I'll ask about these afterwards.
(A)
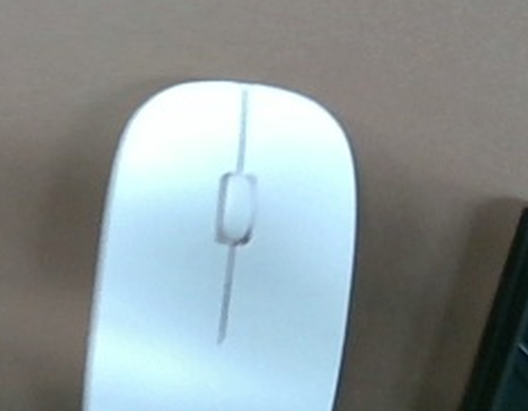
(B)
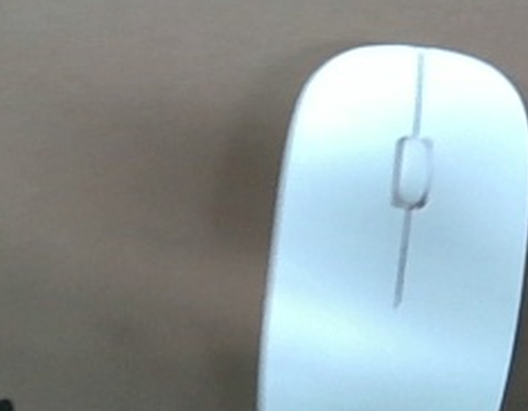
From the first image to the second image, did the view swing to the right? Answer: no
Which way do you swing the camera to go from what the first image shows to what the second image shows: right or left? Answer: left
